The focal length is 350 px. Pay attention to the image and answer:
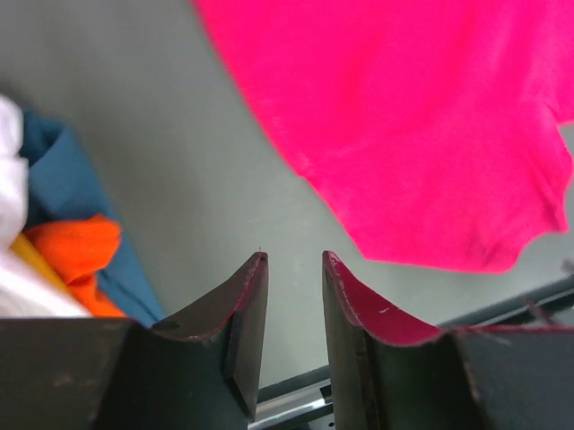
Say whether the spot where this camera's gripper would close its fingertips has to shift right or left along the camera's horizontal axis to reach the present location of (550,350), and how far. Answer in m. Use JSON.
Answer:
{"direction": "right", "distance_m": 0.023}

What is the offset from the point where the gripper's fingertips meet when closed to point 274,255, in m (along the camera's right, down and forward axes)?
(-0.014, 0.012, 0.122)

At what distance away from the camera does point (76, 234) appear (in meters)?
0.19

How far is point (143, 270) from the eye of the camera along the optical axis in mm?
254

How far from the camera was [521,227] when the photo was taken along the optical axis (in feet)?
1.00

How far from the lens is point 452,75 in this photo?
0.24 metres

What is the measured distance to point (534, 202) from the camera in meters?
0.30

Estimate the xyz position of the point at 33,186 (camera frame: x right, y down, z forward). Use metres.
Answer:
(-0.138, -0.015, 0.185)

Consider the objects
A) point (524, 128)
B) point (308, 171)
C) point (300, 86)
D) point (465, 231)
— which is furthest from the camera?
point (465, 231)

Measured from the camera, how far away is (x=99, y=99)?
0.21 m

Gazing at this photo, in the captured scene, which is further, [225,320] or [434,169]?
[434,169]

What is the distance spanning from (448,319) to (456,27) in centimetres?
25.2

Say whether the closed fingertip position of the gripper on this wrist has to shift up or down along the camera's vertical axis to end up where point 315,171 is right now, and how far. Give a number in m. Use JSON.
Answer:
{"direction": "up", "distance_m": 0.050}

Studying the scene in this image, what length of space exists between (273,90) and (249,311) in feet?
0.55

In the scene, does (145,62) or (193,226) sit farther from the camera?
(193,226)

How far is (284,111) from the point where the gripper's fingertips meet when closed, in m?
0.12

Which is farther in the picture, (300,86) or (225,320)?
(300,86)

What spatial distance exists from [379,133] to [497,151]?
0.334 feet

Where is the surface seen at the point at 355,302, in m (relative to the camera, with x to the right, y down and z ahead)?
(0.017, 0.022, 0.090)

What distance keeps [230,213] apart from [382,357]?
0.701ft

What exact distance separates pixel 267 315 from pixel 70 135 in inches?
7.55

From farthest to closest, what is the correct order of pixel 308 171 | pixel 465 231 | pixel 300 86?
1. pixel 465 231
2. pixel 308 171
3. pixel 300 86

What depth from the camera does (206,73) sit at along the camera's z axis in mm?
214

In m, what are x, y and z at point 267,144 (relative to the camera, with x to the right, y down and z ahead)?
(-0.016, -0.048, 0.238)

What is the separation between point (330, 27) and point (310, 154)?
0.08 metres

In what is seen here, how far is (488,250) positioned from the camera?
30.8cm

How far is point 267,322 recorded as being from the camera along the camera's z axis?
294 millimetres
